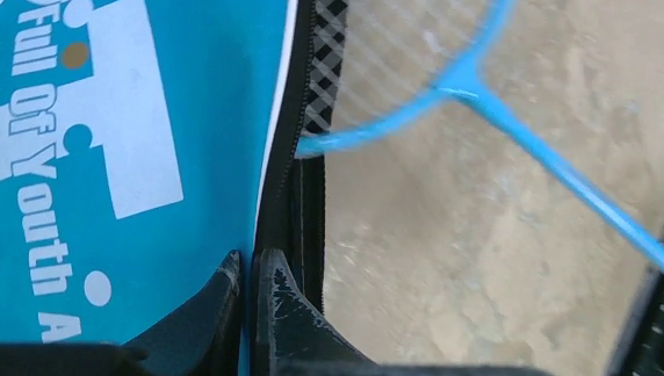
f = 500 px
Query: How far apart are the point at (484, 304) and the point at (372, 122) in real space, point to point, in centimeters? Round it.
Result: 13
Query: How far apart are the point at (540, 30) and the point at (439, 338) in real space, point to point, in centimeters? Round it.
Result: 21
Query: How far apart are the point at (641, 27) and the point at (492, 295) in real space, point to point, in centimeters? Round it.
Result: 21
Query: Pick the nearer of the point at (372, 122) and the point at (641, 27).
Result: point at (372, 122)
